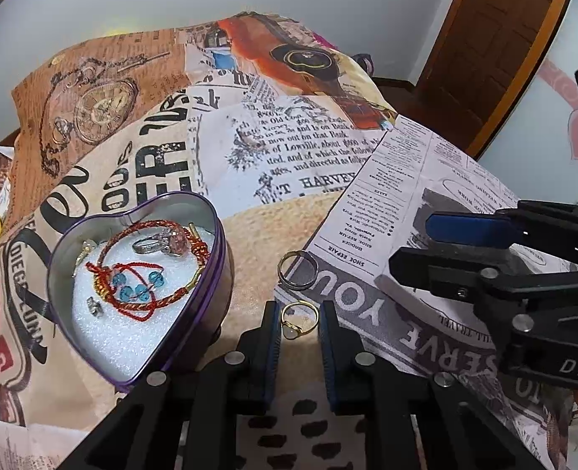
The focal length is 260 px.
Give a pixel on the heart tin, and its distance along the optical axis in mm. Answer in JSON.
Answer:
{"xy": [221, 268], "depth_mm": 106}

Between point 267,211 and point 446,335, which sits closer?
point 446,335

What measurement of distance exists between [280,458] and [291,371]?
4.2 centimetres

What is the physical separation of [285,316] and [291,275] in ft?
0.078

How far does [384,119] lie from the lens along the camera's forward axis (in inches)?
9.98

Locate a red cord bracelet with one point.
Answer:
(141, 277)

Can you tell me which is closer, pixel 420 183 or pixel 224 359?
pixel 224 359

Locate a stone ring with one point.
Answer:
[162, 243]

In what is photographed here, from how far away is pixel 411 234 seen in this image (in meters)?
0.158

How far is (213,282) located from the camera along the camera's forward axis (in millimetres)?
100

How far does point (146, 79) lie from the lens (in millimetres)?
322

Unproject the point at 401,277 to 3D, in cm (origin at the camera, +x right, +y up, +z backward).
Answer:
(5.2, -2.0, -11.1)

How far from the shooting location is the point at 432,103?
1.578 metres

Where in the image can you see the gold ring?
[296, 321]

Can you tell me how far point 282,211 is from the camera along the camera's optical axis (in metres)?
0.163

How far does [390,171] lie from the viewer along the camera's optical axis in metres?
0.199

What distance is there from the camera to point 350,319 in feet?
0.407

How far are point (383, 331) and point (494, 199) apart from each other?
188 millimetres

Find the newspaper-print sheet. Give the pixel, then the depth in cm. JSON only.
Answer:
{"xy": [406, 235], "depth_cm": 15.8}

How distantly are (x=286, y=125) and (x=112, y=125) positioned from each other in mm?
307

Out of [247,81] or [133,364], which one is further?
[247,81]

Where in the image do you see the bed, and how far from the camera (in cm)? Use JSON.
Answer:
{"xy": [259, 235], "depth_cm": 15.2}

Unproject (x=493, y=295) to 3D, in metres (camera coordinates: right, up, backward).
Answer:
(0.069, -0.020, -0.065)
